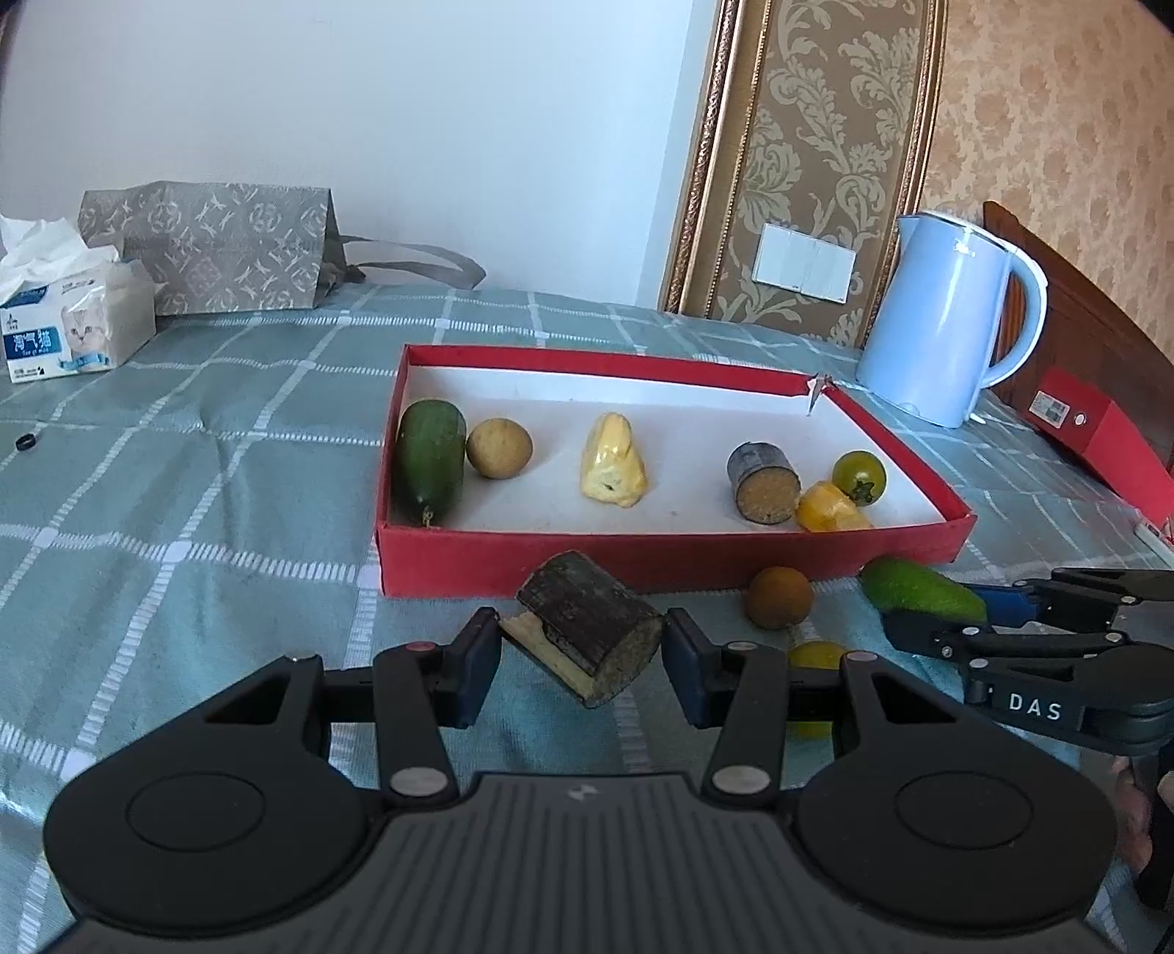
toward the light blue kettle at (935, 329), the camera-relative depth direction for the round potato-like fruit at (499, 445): farther
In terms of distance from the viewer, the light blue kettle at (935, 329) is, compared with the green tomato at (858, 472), farther.
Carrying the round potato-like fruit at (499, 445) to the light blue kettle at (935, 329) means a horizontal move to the right in the frame.
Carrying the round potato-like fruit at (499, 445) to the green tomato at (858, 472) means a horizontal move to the right in the frame.
